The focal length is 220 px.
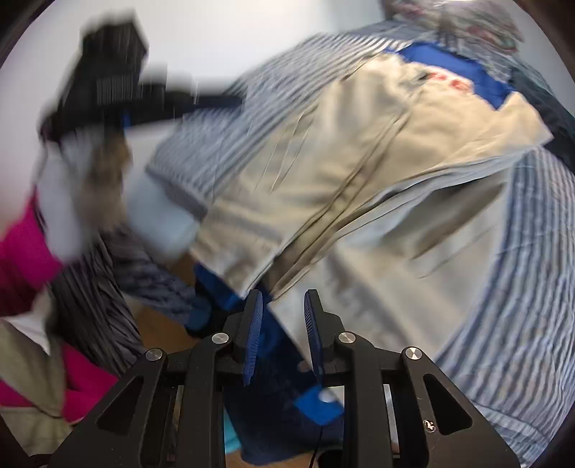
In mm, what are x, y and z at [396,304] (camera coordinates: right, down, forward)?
(94, 54, 160)

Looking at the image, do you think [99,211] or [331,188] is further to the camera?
[331,188]

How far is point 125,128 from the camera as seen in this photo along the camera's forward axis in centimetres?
13.1

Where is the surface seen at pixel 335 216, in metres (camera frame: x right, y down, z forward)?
(0.049, -0.020, 0.201)

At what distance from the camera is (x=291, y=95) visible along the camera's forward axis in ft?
1.220

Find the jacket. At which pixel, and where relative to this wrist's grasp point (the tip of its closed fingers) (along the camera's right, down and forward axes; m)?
(342, 161), offset (0.065, -0.121, 0.097)

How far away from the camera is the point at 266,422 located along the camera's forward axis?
345mm

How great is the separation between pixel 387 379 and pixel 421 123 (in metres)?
0.295

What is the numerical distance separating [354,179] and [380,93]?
17.7cm

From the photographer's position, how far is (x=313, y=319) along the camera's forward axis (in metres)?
0.088

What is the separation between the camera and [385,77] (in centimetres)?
25.6

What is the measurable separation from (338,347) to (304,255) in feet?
0.425

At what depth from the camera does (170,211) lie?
0.602 metres

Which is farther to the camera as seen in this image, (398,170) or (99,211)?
(398,170)

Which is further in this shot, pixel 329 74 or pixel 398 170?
pixel 329 74

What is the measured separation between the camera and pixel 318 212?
202 mm

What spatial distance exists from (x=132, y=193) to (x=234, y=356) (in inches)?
23.26

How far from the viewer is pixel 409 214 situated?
181mm
